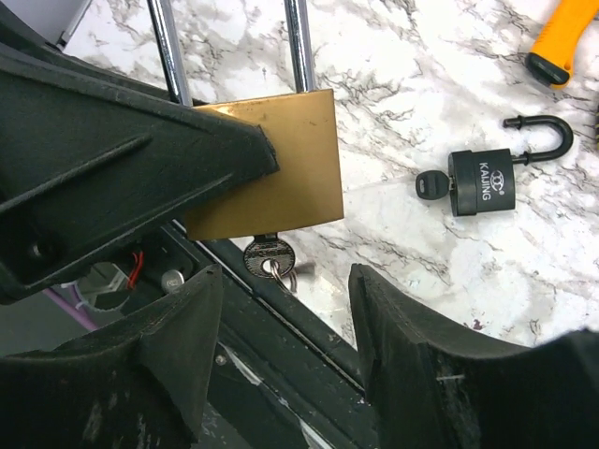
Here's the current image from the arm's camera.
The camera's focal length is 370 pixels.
Compared to the lock located at [479, 184], does the key located at [267, 248] lie to the left or the right in this wrist-camera image?
Answer:
Left
If the key located at [267, 248] were pushed to the lock located at [479, 184], would it move closer to the viewer or farther from the viewer?
Answer:
Farther
